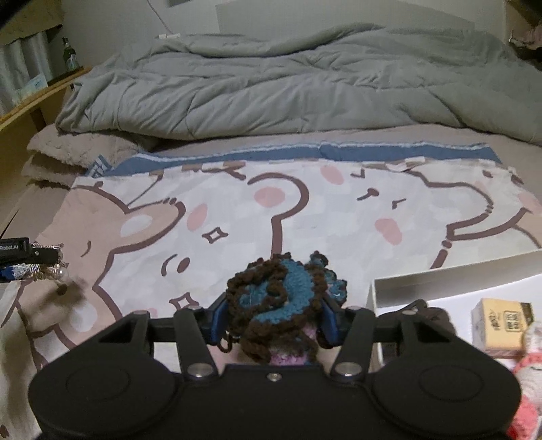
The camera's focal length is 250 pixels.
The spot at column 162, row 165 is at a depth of 18.3 inches.
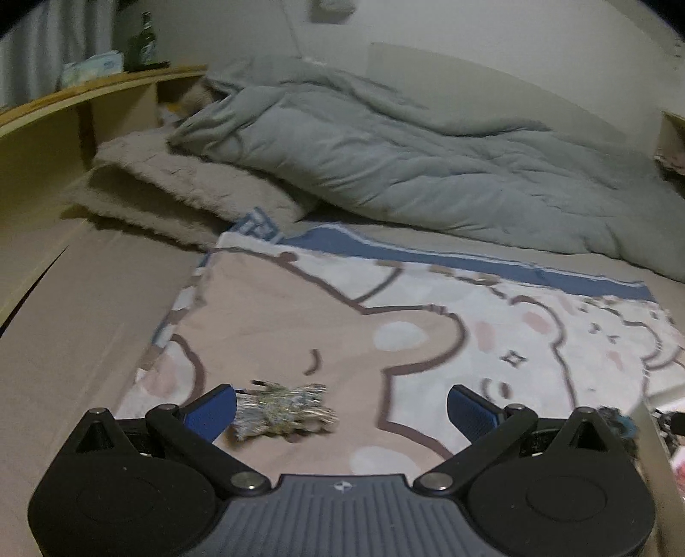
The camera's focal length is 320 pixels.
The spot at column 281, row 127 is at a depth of 19.0 inches.
